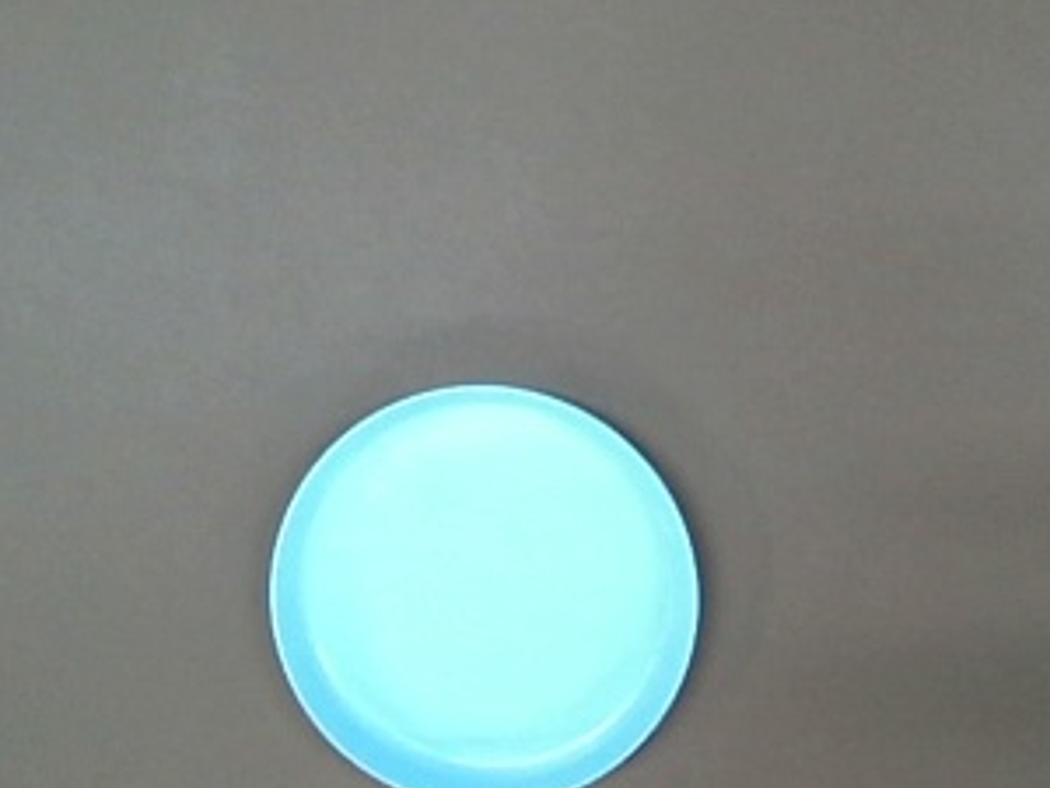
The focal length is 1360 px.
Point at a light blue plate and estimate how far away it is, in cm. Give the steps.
Location: (484, 576)
Endpoints: (334, 446), (636, 748)
Apparent span = sqrt((636 - 334)^2 + (748 - 446)^2) = 427 px
Physical span ≈ 18.7 cm
Distance = focal length * physical span / apparent span = 1360 * 18.7 / 427 = 59.6 cm
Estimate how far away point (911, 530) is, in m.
0.60
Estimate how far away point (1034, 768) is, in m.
0.61
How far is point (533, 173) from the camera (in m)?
0.59
